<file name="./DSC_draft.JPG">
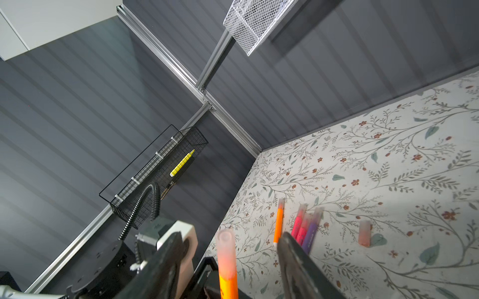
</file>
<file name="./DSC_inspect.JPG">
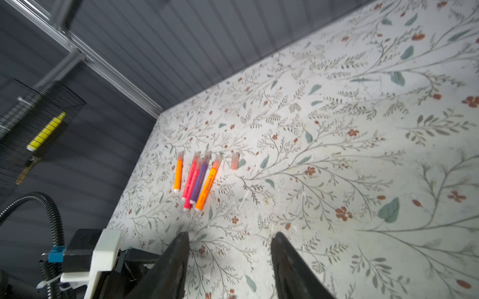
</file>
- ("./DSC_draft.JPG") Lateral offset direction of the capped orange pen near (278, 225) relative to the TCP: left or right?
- right
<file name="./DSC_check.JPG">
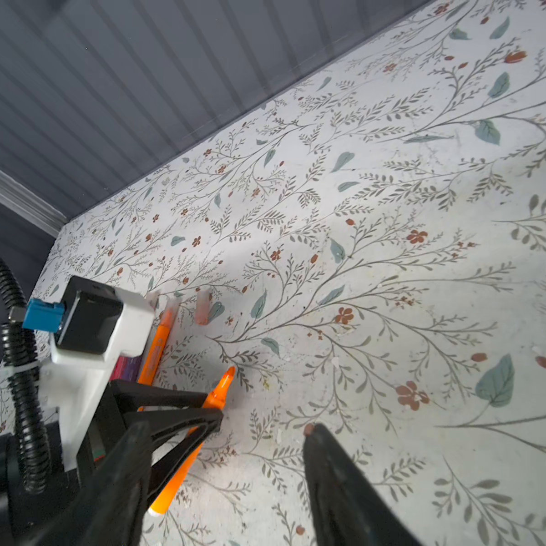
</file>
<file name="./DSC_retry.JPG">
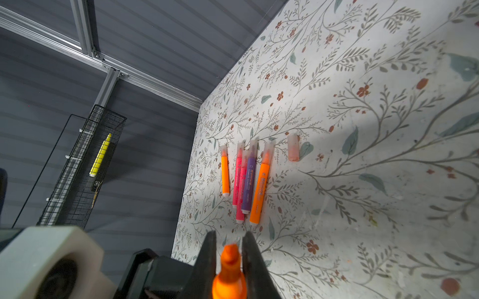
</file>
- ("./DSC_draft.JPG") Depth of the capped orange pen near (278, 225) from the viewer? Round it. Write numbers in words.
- forty-four centimetres
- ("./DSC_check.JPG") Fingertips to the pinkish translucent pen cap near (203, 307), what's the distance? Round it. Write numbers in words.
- twenty-seven centimetres
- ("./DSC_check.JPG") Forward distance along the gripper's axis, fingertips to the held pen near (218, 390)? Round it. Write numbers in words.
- twelve centimetres
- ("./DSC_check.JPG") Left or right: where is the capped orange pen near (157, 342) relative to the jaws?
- left
